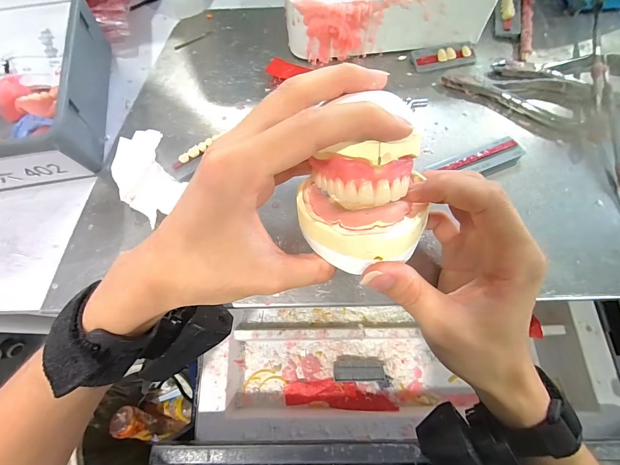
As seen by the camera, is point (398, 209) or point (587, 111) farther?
point (587, 111)

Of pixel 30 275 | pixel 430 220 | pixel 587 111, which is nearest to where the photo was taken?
pixel 430 220

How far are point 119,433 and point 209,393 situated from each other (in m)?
0.608

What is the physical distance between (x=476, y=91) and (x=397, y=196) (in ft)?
0.678

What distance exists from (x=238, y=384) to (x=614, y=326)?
45.9 centimetres

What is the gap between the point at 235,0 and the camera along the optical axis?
0.347 meters

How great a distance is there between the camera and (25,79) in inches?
10.53

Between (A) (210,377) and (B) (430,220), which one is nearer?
(B) (430,220)

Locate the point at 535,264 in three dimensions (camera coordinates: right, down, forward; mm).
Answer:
(112, 16, 151)

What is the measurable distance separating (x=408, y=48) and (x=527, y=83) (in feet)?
0.375

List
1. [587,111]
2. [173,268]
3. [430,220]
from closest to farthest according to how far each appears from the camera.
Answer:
[173,268], [430,220], [587,111]

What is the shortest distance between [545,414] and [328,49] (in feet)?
1.075

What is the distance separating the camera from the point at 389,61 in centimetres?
30.2

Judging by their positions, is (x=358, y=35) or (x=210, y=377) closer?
(x=358, y=35)

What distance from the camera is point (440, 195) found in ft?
0.497

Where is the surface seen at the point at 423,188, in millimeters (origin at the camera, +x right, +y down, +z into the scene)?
(58, -22, 155)

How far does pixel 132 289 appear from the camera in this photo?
15.2 centimetres

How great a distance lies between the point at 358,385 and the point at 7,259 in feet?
1.178

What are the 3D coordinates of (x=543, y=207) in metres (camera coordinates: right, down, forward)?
(0.189, -0.020, 0.245)

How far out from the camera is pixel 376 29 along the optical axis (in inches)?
11.06

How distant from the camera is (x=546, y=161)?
0.845 feet

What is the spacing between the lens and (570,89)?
276mm

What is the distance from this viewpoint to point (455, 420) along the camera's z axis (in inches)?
7.48
